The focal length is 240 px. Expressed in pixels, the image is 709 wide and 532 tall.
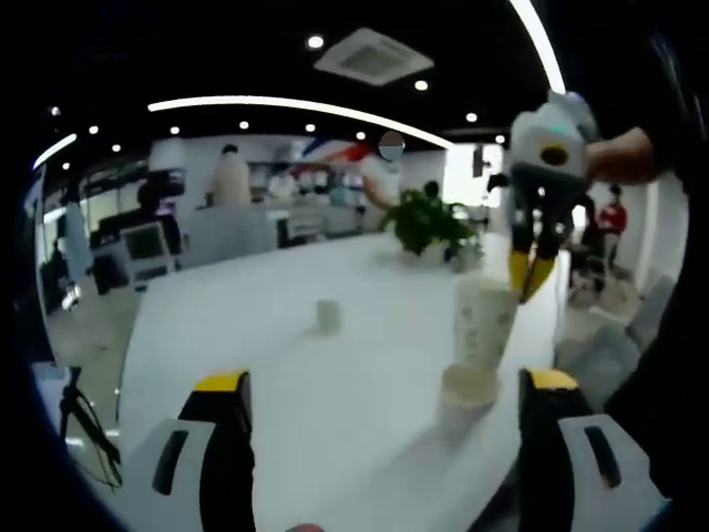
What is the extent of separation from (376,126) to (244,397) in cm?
690.9

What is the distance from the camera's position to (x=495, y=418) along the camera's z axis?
27.0cm

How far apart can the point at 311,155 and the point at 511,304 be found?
19.274ft

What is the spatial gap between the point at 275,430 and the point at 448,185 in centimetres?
633.0

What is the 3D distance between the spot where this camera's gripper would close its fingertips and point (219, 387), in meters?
0.08

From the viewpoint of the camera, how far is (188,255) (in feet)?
2.77

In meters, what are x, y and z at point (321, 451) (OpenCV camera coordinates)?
(-0.071, 0.223, 0.226)

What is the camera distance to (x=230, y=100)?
2.21 m

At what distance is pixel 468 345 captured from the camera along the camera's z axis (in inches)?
7.86

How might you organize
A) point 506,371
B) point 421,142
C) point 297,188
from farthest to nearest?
1. point 421,142
2. point 297,188
3. point 506,371

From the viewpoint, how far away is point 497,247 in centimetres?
139.5

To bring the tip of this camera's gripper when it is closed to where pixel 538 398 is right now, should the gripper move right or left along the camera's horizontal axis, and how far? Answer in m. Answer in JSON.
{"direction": "right", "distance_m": 0.065}

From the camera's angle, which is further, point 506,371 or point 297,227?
point 297,227

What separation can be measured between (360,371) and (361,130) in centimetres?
653.1

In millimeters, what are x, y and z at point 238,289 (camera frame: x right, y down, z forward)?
(-450, 55, 662)

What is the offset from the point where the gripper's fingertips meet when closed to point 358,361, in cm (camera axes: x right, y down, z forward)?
(-3.4, 11.0, 28.0)

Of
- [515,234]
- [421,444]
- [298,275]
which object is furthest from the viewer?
[298,275]

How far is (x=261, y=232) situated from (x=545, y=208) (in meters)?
1.23

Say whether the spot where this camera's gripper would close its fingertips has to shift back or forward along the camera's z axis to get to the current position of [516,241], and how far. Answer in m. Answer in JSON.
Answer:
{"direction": "forward", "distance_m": 0.064}

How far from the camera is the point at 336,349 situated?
43.4 centimetres

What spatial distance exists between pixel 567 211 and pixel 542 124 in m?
0.09

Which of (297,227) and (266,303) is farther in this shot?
(297,227)

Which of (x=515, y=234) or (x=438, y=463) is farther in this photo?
(x=438, y=463)

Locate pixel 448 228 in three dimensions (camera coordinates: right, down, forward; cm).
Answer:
(26.3, -16.6, 86.0)

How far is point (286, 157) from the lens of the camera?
4.65m

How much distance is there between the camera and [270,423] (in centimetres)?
25.4

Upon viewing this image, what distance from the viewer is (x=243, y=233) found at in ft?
3.43
